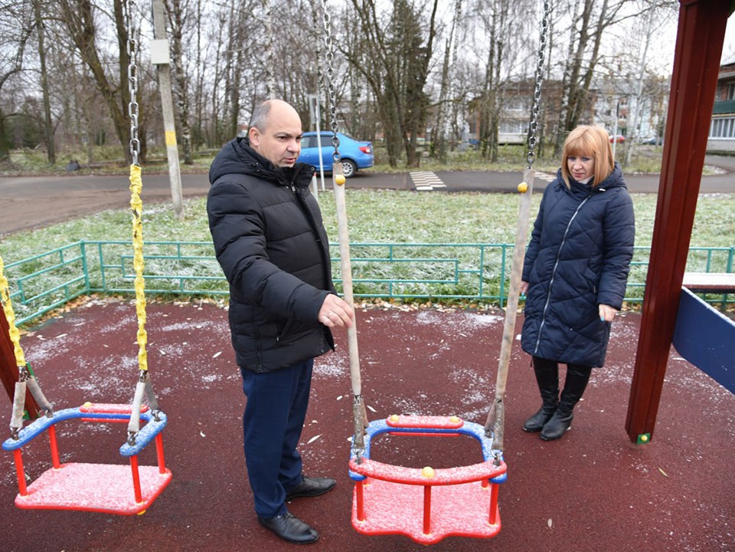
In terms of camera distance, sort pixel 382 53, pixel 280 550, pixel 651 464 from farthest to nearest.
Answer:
1. pixel 382 53
2. pixel 651 464
3. pixel 280 550

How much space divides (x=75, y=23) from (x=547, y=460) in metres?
21.9

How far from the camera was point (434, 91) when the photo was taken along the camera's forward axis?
99.9 feet

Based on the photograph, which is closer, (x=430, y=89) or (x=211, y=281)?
(x=211, y=281)

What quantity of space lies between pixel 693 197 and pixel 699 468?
5.08 feet

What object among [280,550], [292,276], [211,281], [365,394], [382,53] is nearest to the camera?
[292,276]

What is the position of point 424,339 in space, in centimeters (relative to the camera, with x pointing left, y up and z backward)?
(-55, -61, -521)

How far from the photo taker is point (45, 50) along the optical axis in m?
25.0

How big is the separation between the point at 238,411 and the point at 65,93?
3173 cm

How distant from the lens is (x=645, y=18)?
739 inches

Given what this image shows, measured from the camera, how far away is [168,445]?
3445 millimetres

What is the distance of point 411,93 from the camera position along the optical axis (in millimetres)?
21375

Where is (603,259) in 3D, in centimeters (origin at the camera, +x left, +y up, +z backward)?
(-130, 9, -299)

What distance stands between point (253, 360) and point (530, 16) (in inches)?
979

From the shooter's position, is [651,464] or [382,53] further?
[382,53]

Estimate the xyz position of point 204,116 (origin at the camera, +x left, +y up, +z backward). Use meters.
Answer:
(11.13, 10.87, -37.00)

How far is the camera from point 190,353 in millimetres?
4938

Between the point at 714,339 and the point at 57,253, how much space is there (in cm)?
796

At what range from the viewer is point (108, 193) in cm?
1603

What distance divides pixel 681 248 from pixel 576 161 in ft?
2.34

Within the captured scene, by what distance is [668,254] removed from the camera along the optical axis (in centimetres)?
289

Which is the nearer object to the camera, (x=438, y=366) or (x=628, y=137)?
(x=438, y=366)

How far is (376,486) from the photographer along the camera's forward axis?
2523 mm
